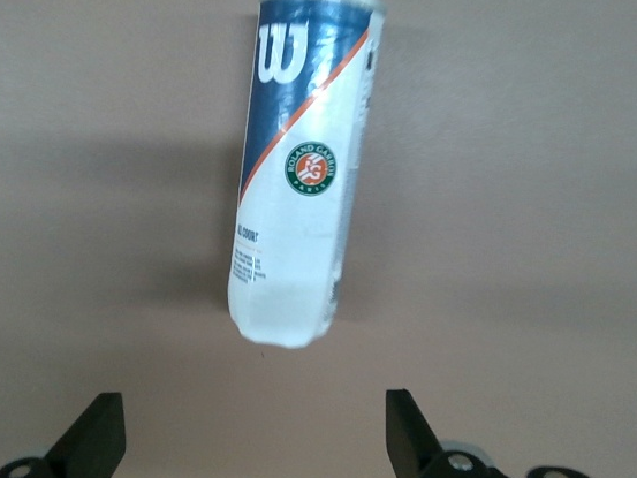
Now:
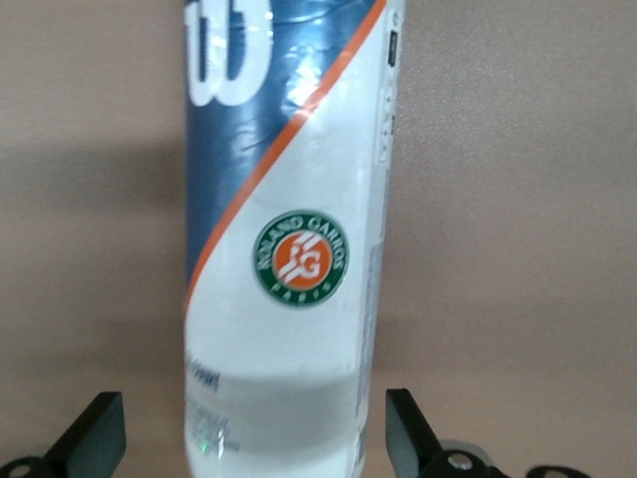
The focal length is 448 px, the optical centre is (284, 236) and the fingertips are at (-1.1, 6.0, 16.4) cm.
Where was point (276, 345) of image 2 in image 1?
[292, 215]
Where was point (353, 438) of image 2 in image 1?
[329, 282]
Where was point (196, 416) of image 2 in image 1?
[239, 263]
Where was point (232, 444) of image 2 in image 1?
[261, 274]
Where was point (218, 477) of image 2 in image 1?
[249, 293]
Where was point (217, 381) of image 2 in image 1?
[256, 237]
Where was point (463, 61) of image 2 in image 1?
[419, 70]
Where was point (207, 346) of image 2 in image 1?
[253, 215]
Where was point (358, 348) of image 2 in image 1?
[337, 227]
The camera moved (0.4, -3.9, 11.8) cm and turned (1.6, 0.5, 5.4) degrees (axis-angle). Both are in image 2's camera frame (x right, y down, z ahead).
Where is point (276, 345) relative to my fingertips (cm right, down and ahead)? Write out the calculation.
Same point in image 1: (292, 215)
Lens distortion: small
Without the rotation = (292, 215) rotated by (-1.6, -0.5, -5.4) degrees = (287, 227)
Parallax in y = 227 - 345 = -118 px
Pixels from centre = 227 - 236 = -9 px
Depth = (focal length * move down - pixels from centre * move ahead) / parallax = (448 * (-3.9) - (-9) * 11.8) / (-118) = (-1747.2 - (-106.2)) / (-118) = -1641 / (-118) = 13.9 cm
Right of the camera = (x - centre x) * depth / focal length = (276 - 284) * 13.9 / 448 = -0.2 cm
Down from the camera = (y - centre y) * depth / focal length = (345 - 236) * 13.9 / 448 = 3.4 cm
Offset = (right, down, depth) - fingertips = (-0.2, 3.4, 13.9) - (-1.1, 6.0, 16.4) = (0.9, -2.6, -2.5) cm
Between the fingers? no
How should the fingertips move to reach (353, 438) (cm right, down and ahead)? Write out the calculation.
Same point in image 1: (329, 282)
Lens distortion: small
Without the rotation = (329, 282) rotated by (-1.6, -0.5, -5.4) degrees = (330, 290)
Parallax in y = 290 - 438 = -148 px
Pixels from centre = 290 - 236 = 54 px
Depth = (focal length * move down - pixels from centre * move ahead) / parallax = (448 * (-3.9) - 54 * 11.8) / (-148) = (-1747.2 - 637.2) / (-148) = -2384.4 / (-148) = 16.1 cm
Right of the camera = (x - centre x) * depth / focal length = (353 - 284) * 16.1 / 448 = 2.5 cm
Down from the camera = (y - centre y) * depth / focal length = (438 - 236) * 16.1 / 448 = 7.3 cm
Offset = (right, down, depth) - fingertips = (2.5, 7.3, 16.1) - (-1.1, 6.0, 16.4) = (3.6, 1.3, -0.3) cm
Between the fingers? maybe
